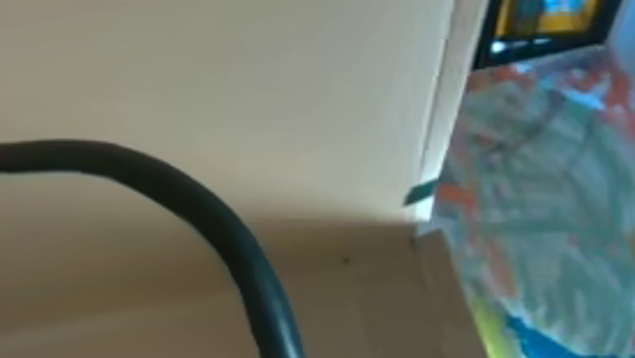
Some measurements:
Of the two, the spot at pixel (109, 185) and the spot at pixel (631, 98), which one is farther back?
The spot at pixel (631, 98)
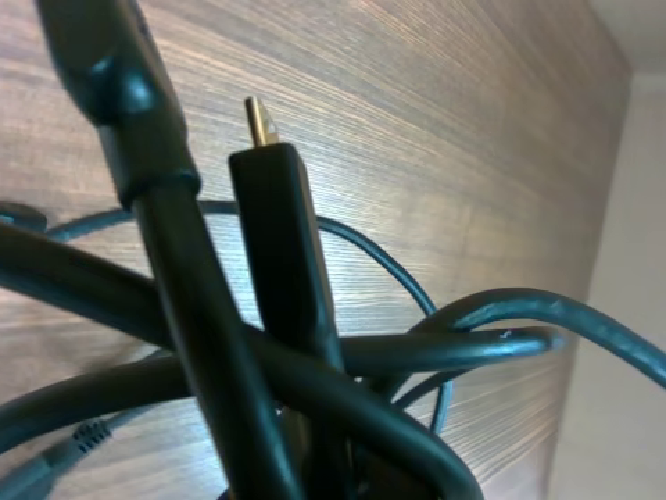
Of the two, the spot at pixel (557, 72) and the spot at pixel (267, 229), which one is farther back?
The spot at pixel (557, 72)
